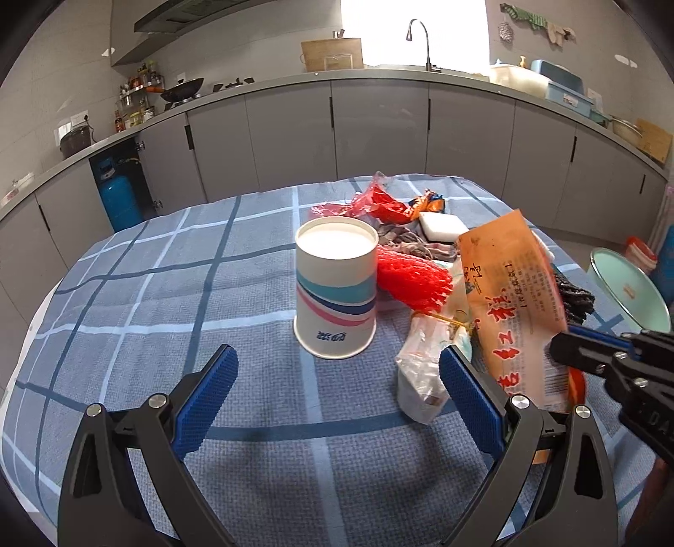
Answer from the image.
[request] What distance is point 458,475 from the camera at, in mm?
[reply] Roughly 111 mm
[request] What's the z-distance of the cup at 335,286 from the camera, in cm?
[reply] Roughly 15.5 cm
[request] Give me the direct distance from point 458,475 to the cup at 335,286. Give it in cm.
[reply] Roughly 14.5 cm
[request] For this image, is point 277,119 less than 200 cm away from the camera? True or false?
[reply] True
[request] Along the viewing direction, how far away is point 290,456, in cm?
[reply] Roughly 13.2 cm
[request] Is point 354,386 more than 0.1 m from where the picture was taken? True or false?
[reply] True
